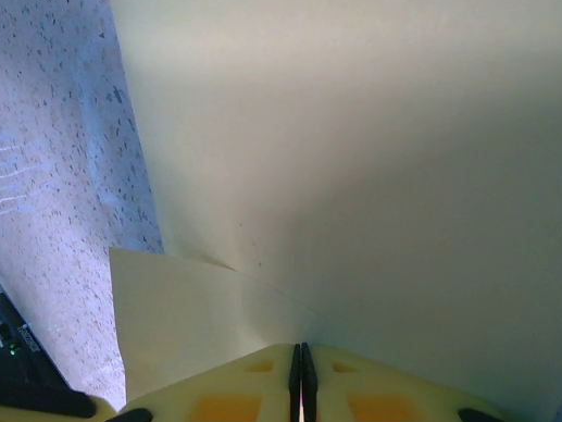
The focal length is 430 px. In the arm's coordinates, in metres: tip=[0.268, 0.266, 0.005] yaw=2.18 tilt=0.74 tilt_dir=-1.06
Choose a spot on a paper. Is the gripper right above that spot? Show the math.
Paper: pixel (394, 131)
Going straight down, the gripper lands at: (308, 360)
Gap right in the picture ≈ 0.018 m
Gap up in the picture ≈ 0.054 m
Picture right, in the arm's axes = (cos(yaw), sin(yaw)) = (cos(2.18), sin(2.18)) = (-0.572, 0.820)
Picture up, in the arm's axes = (-sin(yaw), cos(yaw)) = (-0.820, -0.572)
Move = gap right * picture right + gap up * picture up = 0.018 * (-0.572, 0.820) + 0.054 * (-0.820, -0.572) = (-0.055, -0.016) m
Goal = tip + move = (0.268, 0.266) + (-0.055, -0.016) = (0.213, 0.250) m
Distance to move = sqrt((-0.055)^2 + (-0.016)^2) = 0.057 m
Lined up (within 0.02 m)? 0.057 >= 0.02, so no
